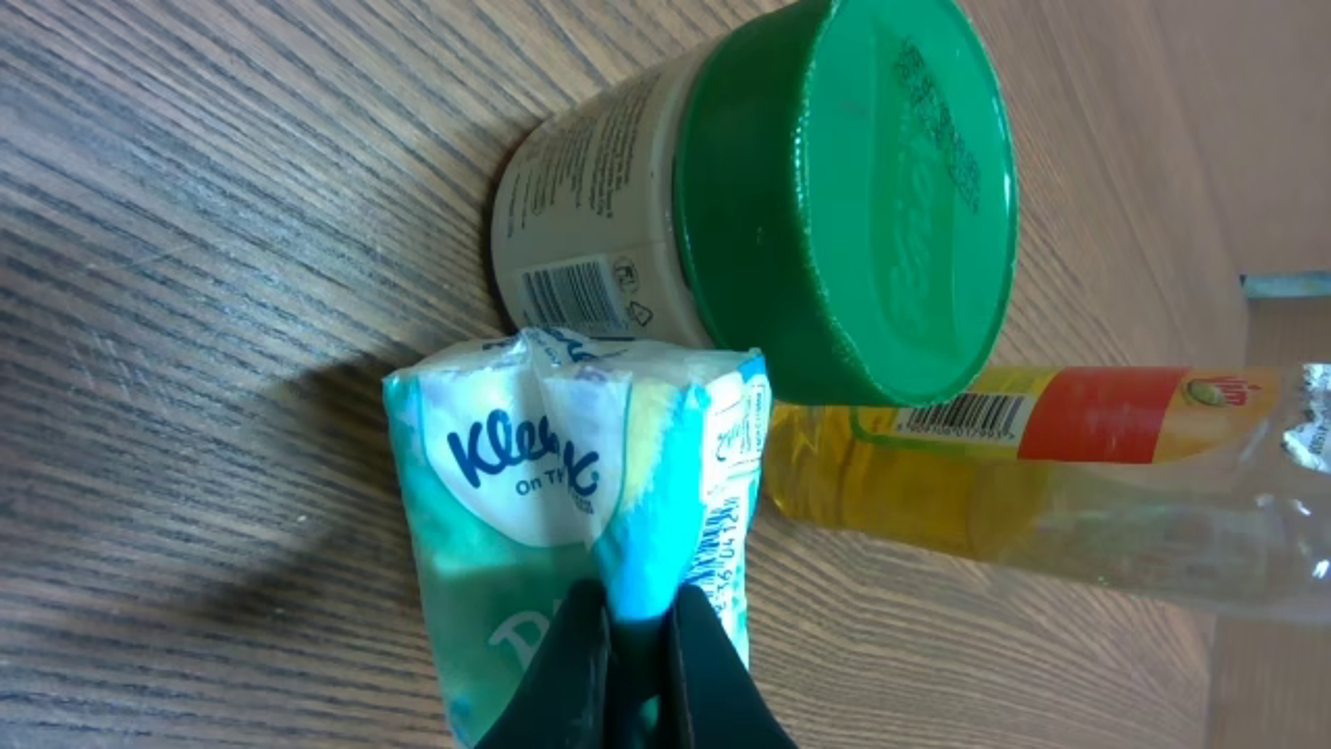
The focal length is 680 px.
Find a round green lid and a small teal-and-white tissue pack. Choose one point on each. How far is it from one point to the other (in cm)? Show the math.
Round green lid: pixel (847, 165), depth ~ 9.2 cm
Small teal-and-white tissue pack: pixel (579, 440), depth ~ 8.4 cm
Offset in the image plane ~ 5.1 cm
Depth offset = 9.2 - 8.4 = 0.8 cm
Total distance = sqrt(offset in the image plane**2 + depth offset**2) = sqrt(5.1**2 + 0.8**2) = 5.2 cm
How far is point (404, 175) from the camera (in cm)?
13.5
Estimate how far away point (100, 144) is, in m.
0.104
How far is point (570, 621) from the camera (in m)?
0.079
